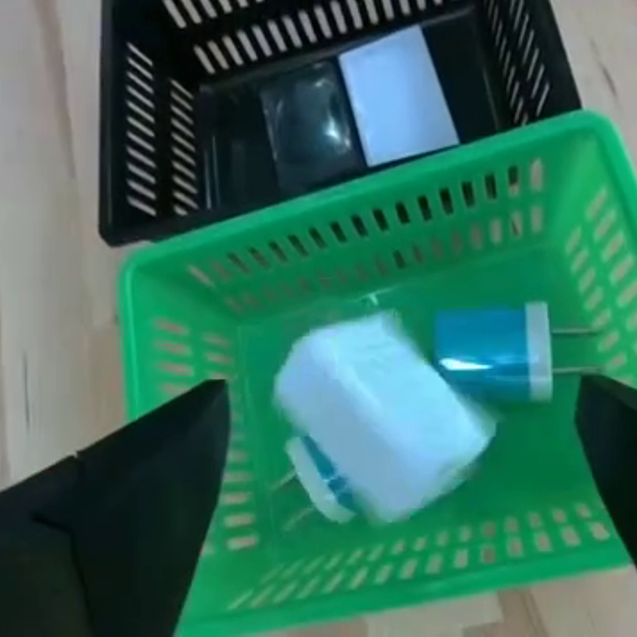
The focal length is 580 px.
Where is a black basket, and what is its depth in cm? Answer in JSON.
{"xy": [144, 154], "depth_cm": 21.7}
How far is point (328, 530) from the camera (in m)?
0.197
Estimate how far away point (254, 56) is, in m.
0.253
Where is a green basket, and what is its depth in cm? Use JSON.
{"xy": [181, 283], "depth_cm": 19.4}
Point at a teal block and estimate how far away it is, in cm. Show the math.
Pixel: (496, 349)
Edges: (433, 352), (552, 352)
Span in the image = 552 − 433 = 119 px
Physical span ≈ 3.4 cm
Depth = focal length × physical span ÷ span in the image = 580 × 3.4 ÷ 119 = 16.6 cm
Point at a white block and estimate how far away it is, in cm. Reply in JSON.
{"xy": [382, 419], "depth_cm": 16.8}
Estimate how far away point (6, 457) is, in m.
0.240
